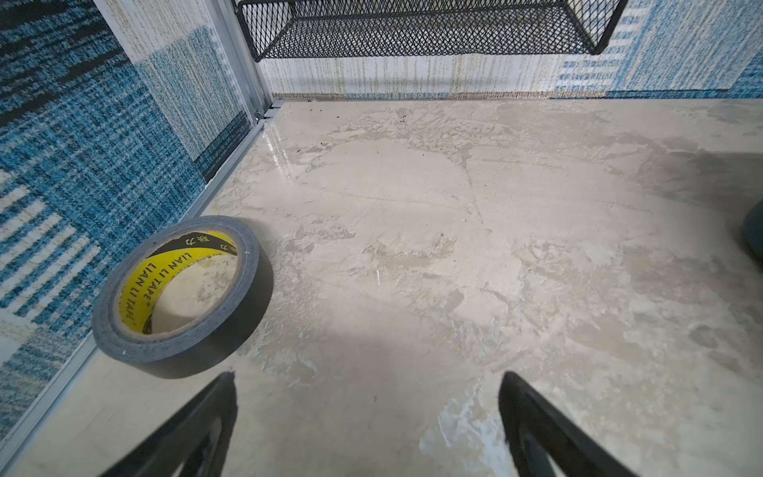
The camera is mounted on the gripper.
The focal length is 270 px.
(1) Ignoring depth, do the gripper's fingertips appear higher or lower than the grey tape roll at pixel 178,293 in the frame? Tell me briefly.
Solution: In the frame, the gripper's fingertips appear lower than the grey tape roll at pixel 178,293.
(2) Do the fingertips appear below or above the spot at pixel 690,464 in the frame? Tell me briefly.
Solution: The fingertips appear above the spot at pixel 690,464 in the frame.
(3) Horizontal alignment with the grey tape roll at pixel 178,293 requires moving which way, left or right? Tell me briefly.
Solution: left
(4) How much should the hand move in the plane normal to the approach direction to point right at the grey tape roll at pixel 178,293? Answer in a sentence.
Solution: It's 146 mm to the left and 44 mm down.
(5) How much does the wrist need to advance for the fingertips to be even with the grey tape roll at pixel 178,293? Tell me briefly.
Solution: About 99 mm.
